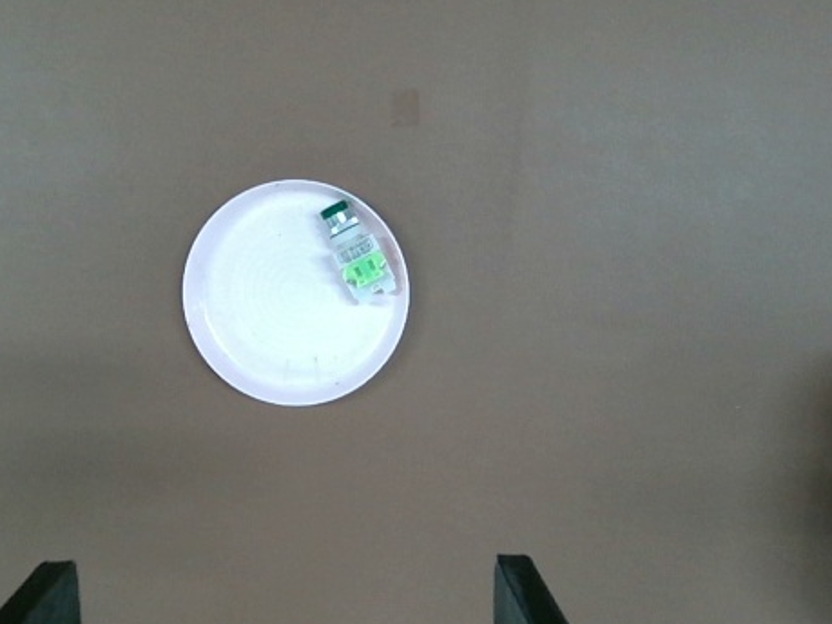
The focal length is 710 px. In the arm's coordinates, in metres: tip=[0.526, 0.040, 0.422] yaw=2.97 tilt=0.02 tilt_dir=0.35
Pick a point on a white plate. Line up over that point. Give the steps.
White plate: at (292, 302)
Spot straight below the gripper: (335, 330)
Error right in the image ~ -0.035 m
Error up in the image ~ 0.024 m
Image right, in the arm's axes = (cos(yaw), sin(yaw)) = (cos(2.97), sin(2.97)) = (-0.985, 0.171)
Image up, in the arm's axes = (-sin(yaw), cos(yaw)) = (-0.171, -0.985)
Move = error right * image right + error up * image up = -0.035 * (-0.985, 0.171) + 0.024 * (-0.171, -0.985) = (0.030, -0.030) m
Target = tip + move = (0.526, 0.040) + (0.030, -0.030) = (0.556, 0.010) m
Distance to move = sqrt(0.030**2 + (-0.030)**2) = 0.042 m
Already lined up (within 0.02 m)? 0.042 >= 0.02, so no
